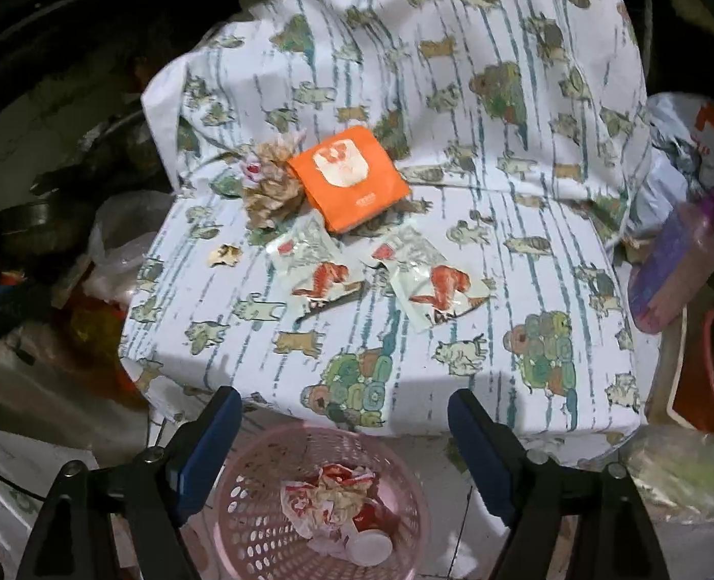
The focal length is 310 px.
[request] Which is further off, the surface at <423, 153> or the surface at <381, 177>?
[reply] The surface at <423, 153>
[request] depth check: the surface at <290, 497> vs the surface at <569, 138>, which is farther
[reply] The surface at <290, 497>
[request] What's the distance from my viewpoint to the surface at <552, 335>? Roughly is fine.
[reply] 22 centimetres
[request] Is the camera more than 10 centimetres away from the surface at <438, 368>? True or false?
[reply] True
[request] Is the surface at <319, 489> out past 80 centimetres from the camera? True or false?
[reply] False
